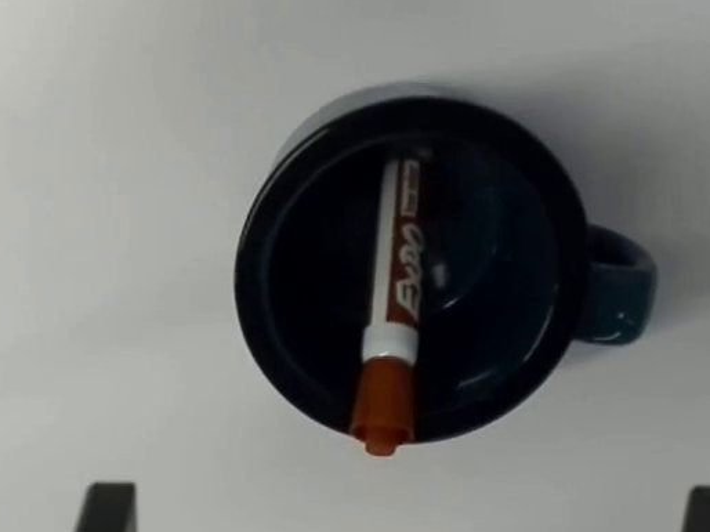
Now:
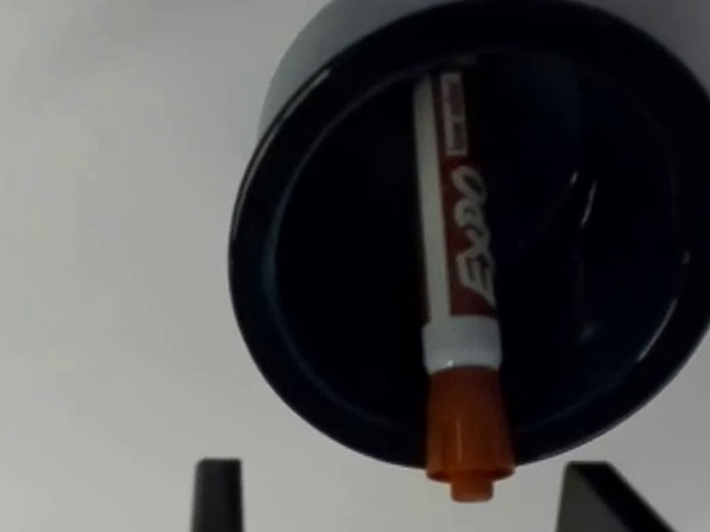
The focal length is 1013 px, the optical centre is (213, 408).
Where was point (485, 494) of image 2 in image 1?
[390, 449]
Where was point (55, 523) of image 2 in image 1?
[35, 482]
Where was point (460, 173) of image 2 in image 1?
[408, 227]
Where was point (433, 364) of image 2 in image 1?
[367, 354]
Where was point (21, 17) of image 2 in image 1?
[104, 68]
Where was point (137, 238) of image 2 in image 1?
[154, 252]
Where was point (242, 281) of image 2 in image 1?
[245, 263]
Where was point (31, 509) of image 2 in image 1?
[17, 466]
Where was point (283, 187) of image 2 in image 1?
[287, 199]
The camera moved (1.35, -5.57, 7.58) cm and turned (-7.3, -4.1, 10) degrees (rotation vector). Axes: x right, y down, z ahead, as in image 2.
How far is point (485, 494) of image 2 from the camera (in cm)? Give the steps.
In image 1: (390, 449)
Lens distortion: small
Without the rotation = (390, 449) rotated by (7.3, 4.1, -10) degrees = (460, 281)
Shift in y = 281 - 494 = -213 px
Pixels from centre = 281 - 408 = -127 px
Depth = (focal length × move down - pixels from centre × move ahead) / shift = (1013 × (-5.57) - (-127) × 7.58) / (-213) = (-5642.41 - (-962.66)) / (-213) = -4679.75 / (-213) = 22.0 cm
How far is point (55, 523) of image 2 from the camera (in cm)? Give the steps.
In image 1: (35, 482)
Lens distortion: small
Without the rotation = (35, 482) rotated by (7.3, 4.1, -10) degrees = (113, 376)
Shift in y = 376 - 523 = -147 px
Pixels from centre = 376 - 408 = -32 px
Depth = (focal length × move down - pixels from centre × move ahead) / shift = (1013 × (-5.57) - (-32) × 7.58) / (-147) = (-5642.41 - (-242.56)) / (-147) = -5399.85 / (-147) = 36.7 cm
